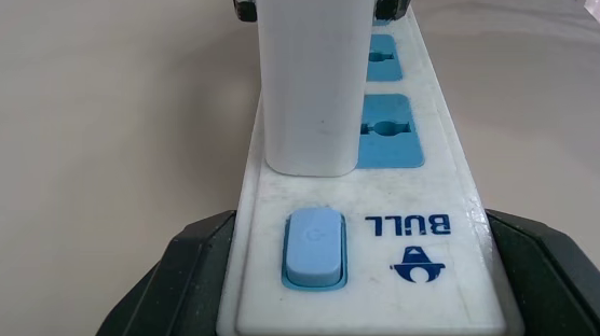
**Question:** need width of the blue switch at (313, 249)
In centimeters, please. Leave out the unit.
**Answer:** 1.3

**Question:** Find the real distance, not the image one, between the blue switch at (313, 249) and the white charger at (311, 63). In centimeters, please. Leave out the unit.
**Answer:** 3.7

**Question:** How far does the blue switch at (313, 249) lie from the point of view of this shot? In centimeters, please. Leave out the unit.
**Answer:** 8.5

